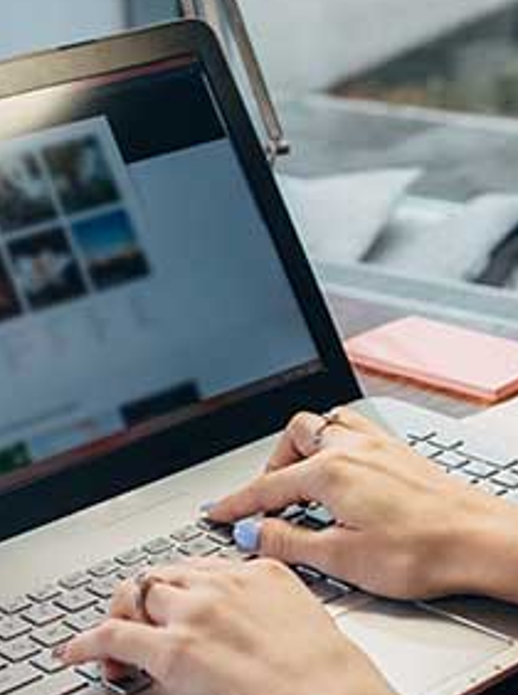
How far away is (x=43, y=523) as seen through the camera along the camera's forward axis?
102 centimetres

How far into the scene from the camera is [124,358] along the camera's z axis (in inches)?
41.8

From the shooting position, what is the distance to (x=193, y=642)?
2.68 ft

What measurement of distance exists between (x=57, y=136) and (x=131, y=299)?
0.32ft

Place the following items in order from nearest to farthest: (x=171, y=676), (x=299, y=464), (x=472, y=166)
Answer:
(x=171, y=676) < (x=299, y=464) < (x=472, y=166)

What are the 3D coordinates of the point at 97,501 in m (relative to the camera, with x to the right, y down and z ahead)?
(-0.09, 0.08, 1.04)

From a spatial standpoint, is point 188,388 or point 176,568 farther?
point 188,388

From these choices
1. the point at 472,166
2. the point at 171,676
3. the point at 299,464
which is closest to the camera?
the point at 171,676

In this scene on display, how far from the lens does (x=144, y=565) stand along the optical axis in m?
0.98

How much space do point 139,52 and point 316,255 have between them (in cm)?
116

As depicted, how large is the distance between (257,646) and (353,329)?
65cm

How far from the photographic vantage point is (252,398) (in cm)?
112

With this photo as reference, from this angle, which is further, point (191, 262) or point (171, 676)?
point (191, 262)

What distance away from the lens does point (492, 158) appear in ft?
7.88

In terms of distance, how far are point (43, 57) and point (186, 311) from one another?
0.54 feet

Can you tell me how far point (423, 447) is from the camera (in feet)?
3.61

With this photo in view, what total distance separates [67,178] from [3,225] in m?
0.05

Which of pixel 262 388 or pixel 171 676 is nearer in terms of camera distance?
pixel 171 676

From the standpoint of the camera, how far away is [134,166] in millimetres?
1083

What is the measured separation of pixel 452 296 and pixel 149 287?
51 cm

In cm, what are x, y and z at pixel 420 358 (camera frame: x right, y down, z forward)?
(11, 1, 133)

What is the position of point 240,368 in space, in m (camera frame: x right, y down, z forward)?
(-0.01, 0.01, 1.11)

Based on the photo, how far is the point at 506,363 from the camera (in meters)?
1.31
